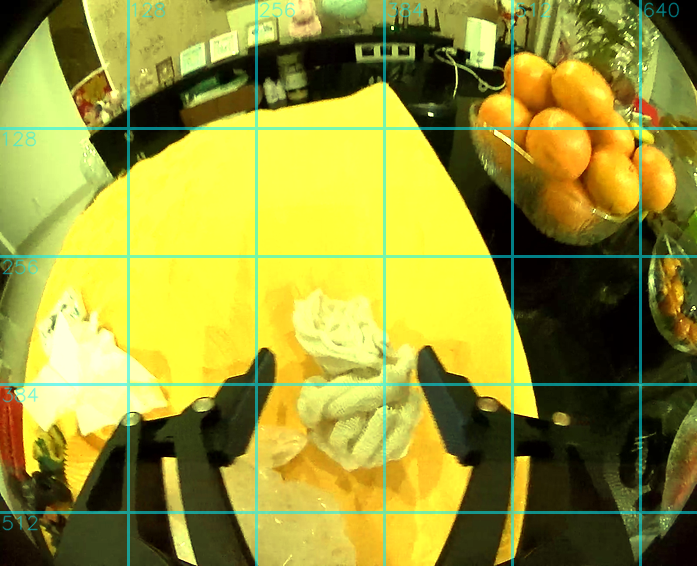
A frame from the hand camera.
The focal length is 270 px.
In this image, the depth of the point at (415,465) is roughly 10.1 centimeters.
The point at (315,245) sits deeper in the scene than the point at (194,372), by 3.9 centimeters.
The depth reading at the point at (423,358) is 10.0 centimeters.
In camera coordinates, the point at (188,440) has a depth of 5.3 centimeters.
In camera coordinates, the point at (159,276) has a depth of 17.9 centimeters.
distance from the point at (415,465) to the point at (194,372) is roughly 13.2 centimeters
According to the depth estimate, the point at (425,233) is 16.9 centimeters from the camera.
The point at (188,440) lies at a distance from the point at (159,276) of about 17.4 centimeters.
